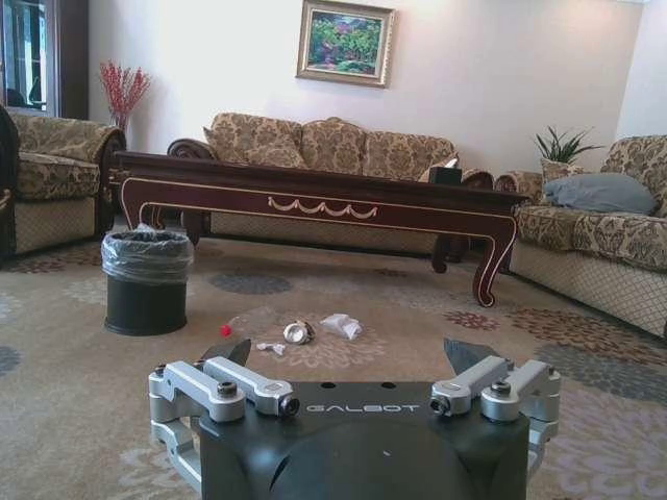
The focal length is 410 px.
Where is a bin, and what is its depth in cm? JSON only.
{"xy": [147, 282], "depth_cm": 110.3}
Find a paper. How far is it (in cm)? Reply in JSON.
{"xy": [341, 326], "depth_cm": 128.5}
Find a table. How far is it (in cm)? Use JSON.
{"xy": [314, 188], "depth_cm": 169.1}
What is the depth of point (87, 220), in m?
2.18
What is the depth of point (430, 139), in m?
3.43
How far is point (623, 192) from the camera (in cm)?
211.5
